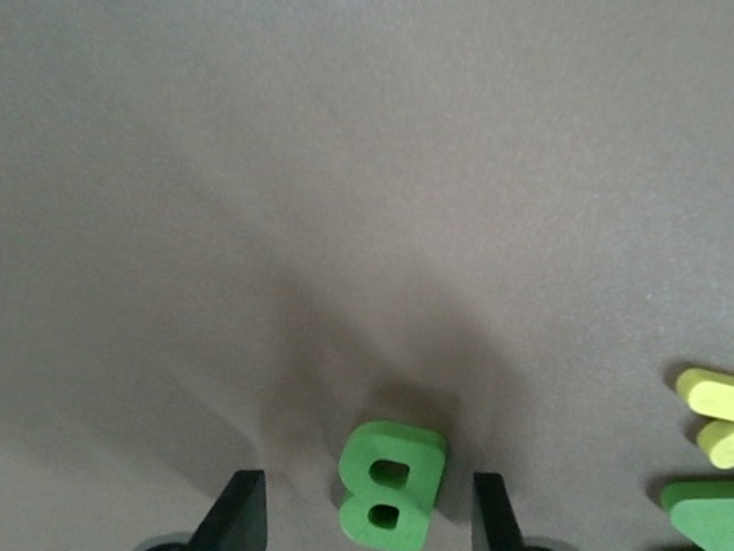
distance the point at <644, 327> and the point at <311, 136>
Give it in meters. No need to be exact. around 0.09 m
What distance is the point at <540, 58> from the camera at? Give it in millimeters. around 133 mm
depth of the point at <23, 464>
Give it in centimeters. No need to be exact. around 17 cm
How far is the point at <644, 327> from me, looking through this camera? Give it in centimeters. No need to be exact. around 14 cm
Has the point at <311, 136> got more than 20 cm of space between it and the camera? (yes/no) no
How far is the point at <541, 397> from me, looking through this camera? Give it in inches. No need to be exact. around 6 in
